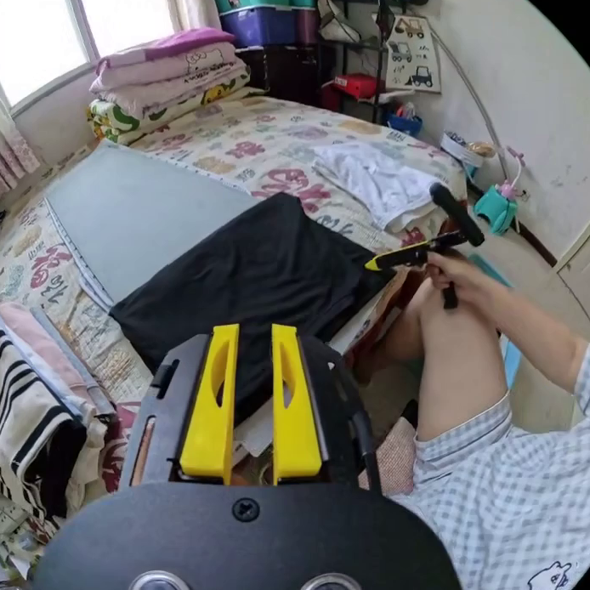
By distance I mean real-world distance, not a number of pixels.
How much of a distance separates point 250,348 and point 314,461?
35.2cm

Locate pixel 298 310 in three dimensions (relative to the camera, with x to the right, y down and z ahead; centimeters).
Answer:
(0.8, 2.9, 45.2)

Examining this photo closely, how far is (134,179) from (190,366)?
0.958m

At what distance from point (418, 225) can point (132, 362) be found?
0.817 m

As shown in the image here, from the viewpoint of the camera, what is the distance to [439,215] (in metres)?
0.716

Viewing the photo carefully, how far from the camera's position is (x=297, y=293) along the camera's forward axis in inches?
18.46

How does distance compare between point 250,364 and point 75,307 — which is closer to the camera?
point 250,364

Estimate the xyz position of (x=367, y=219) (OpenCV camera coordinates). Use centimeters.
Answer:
(20.2, -20.5, 63.4)

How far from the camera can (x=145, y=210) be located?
60.8 cm

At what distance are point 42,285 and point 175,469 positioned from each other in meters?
0.846

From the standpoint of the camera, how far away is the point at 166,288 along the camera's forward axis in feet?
1.442

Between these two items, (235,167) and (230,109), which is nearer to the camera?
(235,167)

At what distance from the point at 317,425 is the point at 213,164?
0.909 metres

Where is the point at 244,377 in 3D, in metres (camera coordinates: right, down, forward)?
(-0.082, 0.136, 0.375)

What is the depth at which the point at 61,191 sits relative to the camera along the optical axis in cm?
73.7

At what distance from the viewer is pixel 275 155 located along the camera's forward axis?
80.1 centimetres

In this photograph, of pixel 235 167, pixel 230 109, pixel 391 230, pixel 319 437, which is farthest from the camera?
pixel 230 109

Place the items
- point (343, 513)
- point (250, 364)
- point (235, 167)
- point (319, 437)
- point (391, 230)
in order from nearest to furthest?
point (343, 513) → point (319, 437) → point (250, 364) → point (391, 230) → point (235, 167)

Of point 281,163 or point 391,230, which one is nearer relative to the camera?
point 391,230

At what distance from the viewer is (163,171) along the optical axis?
28.74 inches

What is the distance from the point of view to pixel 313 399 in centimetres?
7.9

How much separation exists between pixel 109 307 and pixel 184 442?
1.835ft

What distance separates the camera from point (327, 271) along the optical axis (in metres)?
0.502
